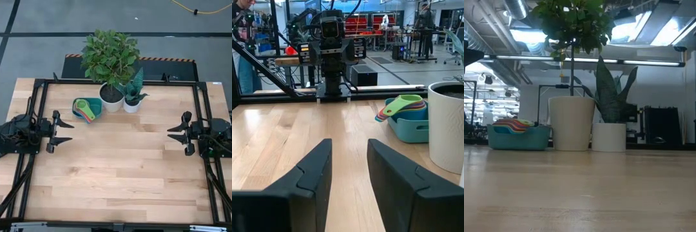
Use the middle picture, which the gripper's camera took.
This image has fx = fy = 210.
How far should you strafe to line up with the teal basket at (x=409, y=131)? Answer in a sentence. The left/right gap between the gripper fingers and the teal basket at (x=409, y=131) measures 158 mm to the right.
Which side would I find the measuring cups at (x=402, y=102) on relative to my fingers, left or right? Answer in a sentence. Relative to the gripper, the measuring cups at (x=402, y=102) is on the right.
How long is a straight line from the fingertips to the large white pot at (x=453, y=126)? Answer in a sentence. From the end effector fingertips to the large white pot at (x=453, y=126) it is 295 mm.
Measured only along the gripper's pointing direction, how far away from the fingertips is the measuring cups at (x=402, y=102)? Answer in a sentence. Counting only the direction the gripper points, the measuring cups at (x=402, y=102) is ahead of the jaw tips by 365 mm.
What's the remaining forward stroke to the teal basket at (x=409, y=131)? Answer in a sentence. Only counting the approach direction, the teal basket at (x=409, y=131) is forward of the fingertip plane by 317 mm.
